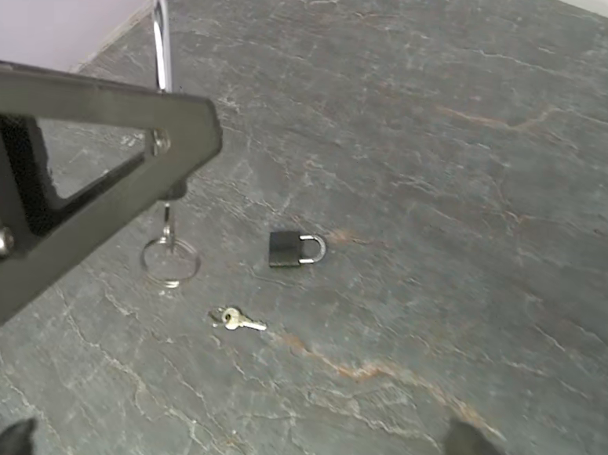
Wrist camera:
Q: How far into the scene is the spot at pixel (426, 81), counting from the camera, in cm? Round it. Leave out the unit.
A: 57
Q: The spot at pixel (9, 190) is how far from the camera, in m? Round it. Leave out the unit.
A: 0.13
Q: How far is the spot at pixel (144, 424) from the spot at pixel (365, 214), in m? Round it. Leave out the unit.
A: 0.26
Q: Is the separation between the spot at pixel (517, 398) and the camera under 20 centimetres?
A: no
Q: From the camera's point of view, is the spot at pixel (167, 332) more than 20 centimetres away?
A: yes
